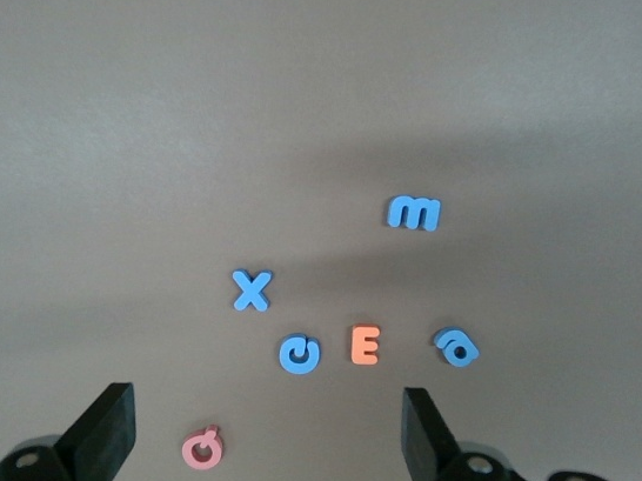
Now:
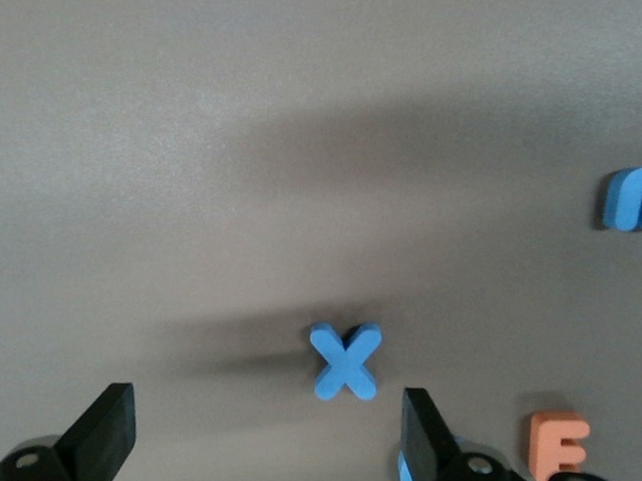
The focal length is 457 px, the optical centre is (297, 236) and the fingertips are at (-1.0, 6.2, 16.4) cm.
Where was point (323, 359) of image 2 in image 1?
[240, 288]
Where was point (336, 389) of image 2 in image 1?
[246, 305]
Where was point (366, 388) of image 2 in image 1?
[261, 305]
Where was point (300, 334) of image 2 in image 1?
[228, 274]
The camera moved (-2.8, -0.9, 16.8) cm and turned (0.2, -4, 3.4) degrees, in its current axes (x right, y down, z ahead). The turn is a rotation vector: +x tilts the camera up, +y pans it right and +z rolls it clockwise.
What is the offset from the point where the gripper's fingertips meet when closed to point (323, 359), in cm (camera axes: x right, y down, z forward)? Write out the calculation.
Match in image 1: (240, 288)
Lens distortion: small
With the camera's turn undone = (240, 288) rotated by (-0.2, 4, -3.4) degrees = (275, 292)
Parallax in y = 292 - 359 = -67 px
Pixels from centre = 292 - 236 = 56 px
Depth = (focal length * move down - pixels from centre * move ahead) / parallax = (457 * (-0.9) - 56 * 16.8) / (-67) = (-411.3 - 940.8) / (-67) = -1352.1 / (-67) = 20.2 cm
Right of the camera = (x - centre x) * depth / focal length = (323 - 297) * 20.2 / 457 = 1.1 cm
Down from the camera = (y - centre y) * depth / focal length = (359 - 236) * 20.2 / 457 = 5.4 cm
From the fingertips = (right, down, depth) - fingertips = (1.1, 5.4, 20.2) - (-1.0, 6.2, 16.4) = (2.1, -0.8, 3.8) cm
Between the fingers? no
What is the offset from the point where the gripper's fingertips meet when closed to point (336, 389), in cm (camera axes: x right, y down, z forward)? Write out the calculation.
Match in image 1: (246, 305)
Lens distortion: small
With the camera's turn undone = (246, 305) rotated by (-0.2, 4, -3.4) degrees = (282, 308)
Parallax in y = 308 - 389 = -81 px
Pixels from centre = 308 - 236 = 72 px
Depth = (focal length * move down - pixels from centre * move ahead) / parallax = (457 * (-0.9) - 72 * 16.8) / (-81) = (-411.3 - 1209.6) / (-81) = -1620.9 / (-81) = 20.0 cm
Right of the camera = (x - centre x) * depth / focal length = (336 - 297) * 20.0 / 457 = 1.7 cm
Down from the camera = (y - centre y) * depth / focal length = (389 - 236) * 20.0 / 457 = 6.7 cm
From the fingertips = (right, down, depth) - fingertips = (1.7, 6.7, 20.0) - (-1.0, 6.2, 16.4) = (2.7, 0.5, 3.6) cm
Between the fingers? no
